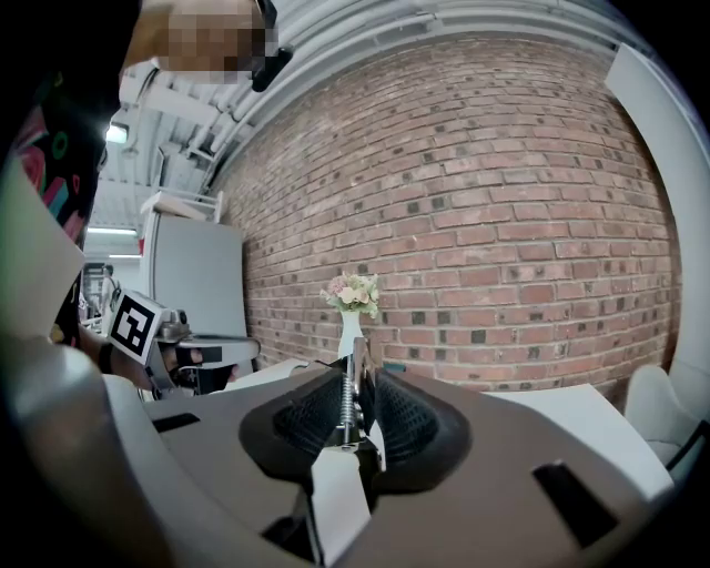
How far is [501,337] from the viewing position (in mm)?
392

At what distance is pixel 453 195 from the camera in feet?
1.47

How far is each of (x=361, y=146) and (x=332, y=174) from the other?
0.18 metres

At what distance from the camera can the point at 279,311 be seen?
86.0cm

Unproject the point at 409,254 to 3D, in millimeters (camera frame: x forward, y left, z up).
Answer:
(527, -170, 103)

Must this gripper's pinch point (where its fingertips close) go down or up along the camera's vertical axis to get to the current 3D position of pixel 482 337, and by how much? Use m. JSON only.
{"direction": "down", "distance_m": 0.101}

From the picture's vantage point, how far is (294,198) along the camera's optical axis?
790 mm

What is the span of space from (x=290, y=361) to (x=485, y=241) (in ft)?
3.17

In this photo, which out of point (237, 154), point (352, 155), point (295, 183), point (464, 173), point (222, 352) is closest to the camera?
point (222, 352)

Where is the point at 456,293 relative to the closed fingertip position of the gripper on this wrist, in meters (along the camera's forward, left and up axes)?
(0.353, -0.303, 0.031)

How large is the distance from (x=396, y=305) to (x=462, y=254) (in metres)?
0.26

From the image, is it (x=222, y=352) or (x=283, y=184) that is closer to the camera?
(x=222, y=352)

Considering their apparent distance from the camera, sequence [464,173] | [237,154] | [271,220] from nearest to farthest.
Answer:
[464,173] → [271,220] → [237,154]

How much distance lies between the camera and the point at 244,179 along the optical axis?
3.685ft

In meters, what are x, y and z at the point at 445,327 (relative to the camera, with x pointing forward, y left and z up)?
(0.476, -0.271, -0.129)

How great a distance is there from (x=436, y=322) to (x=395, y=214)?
0.38 meters

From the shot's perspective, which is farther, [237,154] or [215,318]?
[237,154]

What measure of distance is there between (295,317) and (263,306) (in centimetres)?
30.7

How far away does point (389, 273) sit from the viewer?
56.2 cm

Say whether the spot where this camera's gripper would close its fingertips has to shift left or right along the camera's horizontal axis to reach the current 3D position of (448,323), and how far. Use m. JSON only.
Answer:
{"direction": "right", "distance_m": 0.286}

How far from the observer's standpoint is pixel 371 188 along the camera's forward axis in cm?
58.2

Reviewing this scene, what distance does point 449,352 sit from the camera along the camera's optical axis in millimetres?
467

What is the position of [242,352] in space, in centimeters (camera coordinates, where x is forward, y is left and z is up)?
(19.0, 15.5, -8.9)

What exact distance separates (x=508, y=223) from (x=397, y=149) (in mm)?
469

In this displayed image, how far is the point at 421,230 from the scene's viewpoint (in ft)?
1.66

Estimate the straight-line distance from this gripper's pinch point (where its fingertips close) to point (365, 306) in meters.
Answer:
0.38

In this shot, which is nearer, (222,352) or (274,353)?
(222,352)
